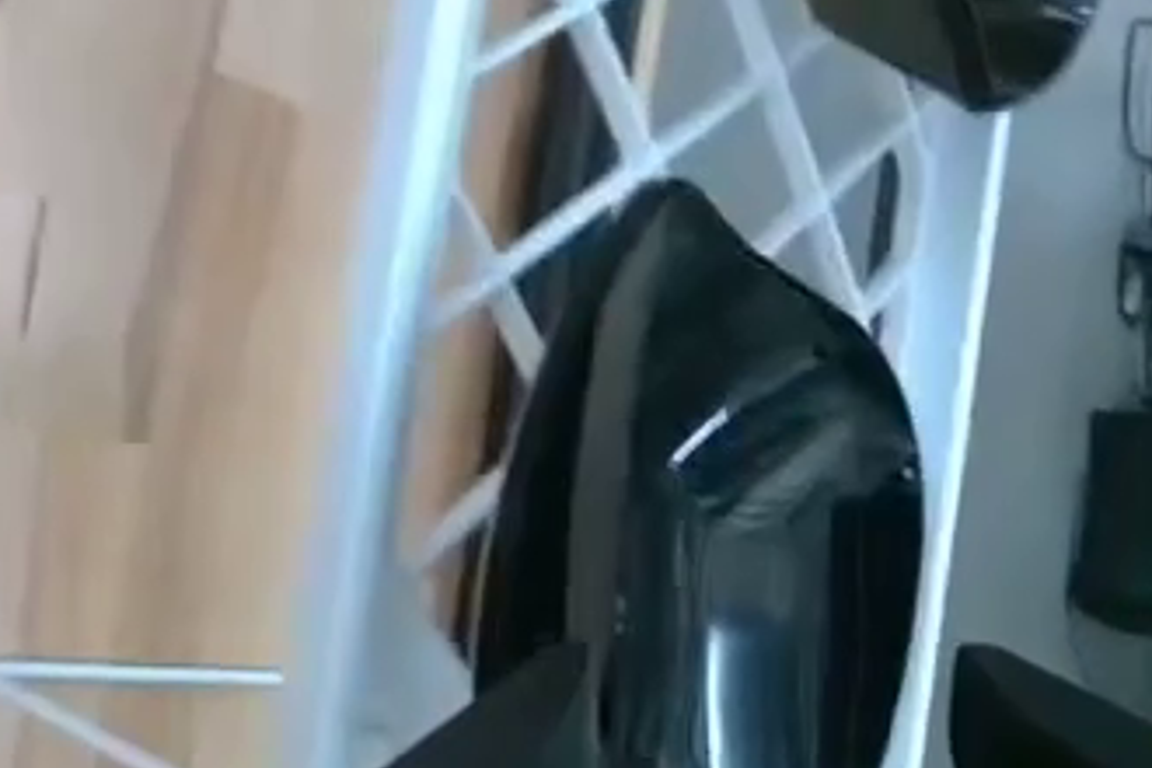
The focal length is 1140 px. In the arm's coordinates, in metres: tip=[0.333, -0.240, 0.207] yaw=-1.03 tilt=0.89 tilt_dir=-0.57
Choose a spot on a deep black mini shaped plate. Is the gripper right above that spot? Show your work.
Deep black mini shaped plate: at (710, 518)
Spot straight below the gripper: (20, 567)
Error right in the picture ≈ 0.022 m
Error up in the picture ≈ 0.015 m
Picture right, in the arm's axes = (cos(yaw), sin(yaw)) = (cos(-1.03), sin(-1.03)) = (0.515, -0.857)
Picture up, in the arm's axes = (-sin(yaw), cos(yaw)) = (0.857, 0.515)
Move = error right × picture right + error up × picture up = 0.022 × (0.515, -0.857) + 0.015 × (0.857, 0.515) = (0.024, -0.011) m
Target = tip + move = (0.333, -0.240) + (0.024, -0.011) = (0.357, -0.251) m
Length of the move = √(0.024² + (-0.011)²) = 0.026 m
Lined up (within 0.02 m)? 0.026 ≥ 0.02, so no
